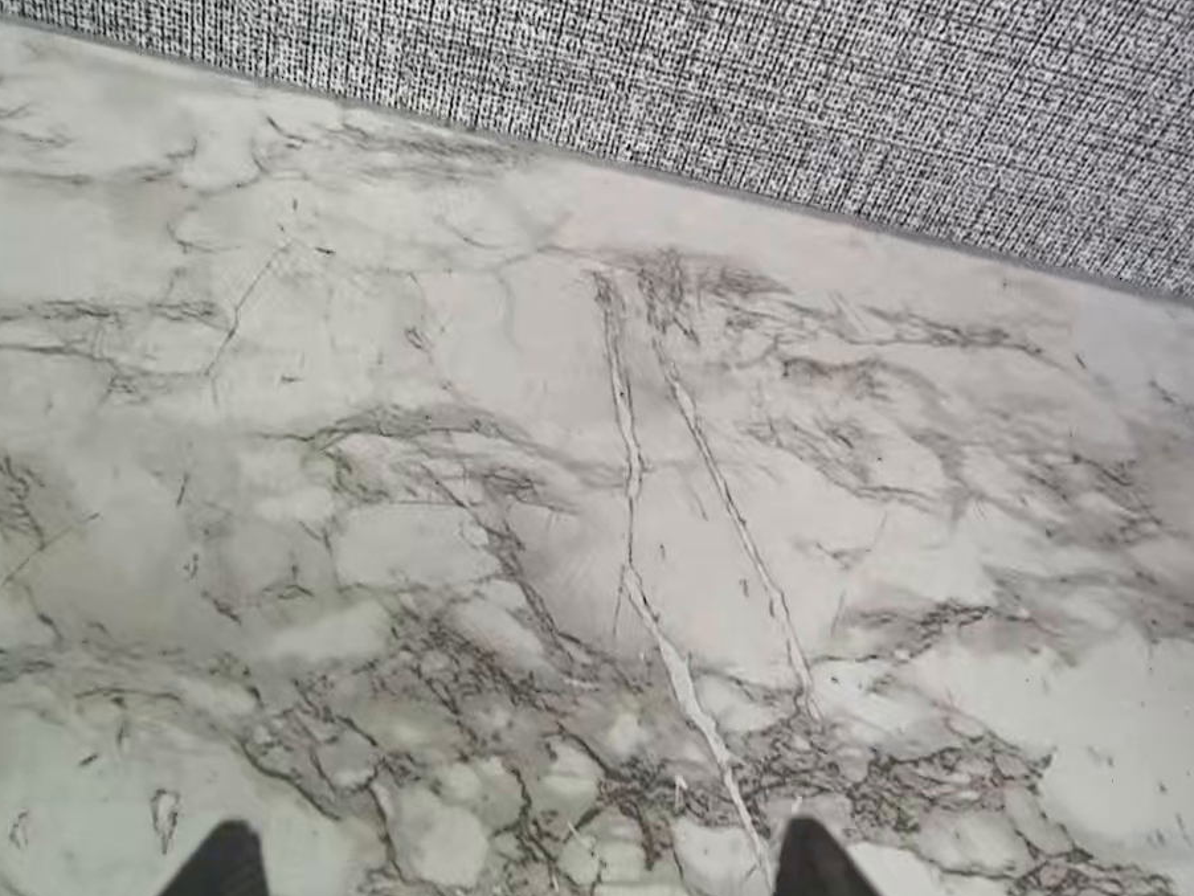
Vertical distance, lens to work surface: 291 millimetres
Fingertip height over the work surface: 188 millimetres
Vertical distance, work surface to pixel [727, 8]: 75 millimetres
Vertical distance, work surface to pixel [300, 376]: 0 millimetres
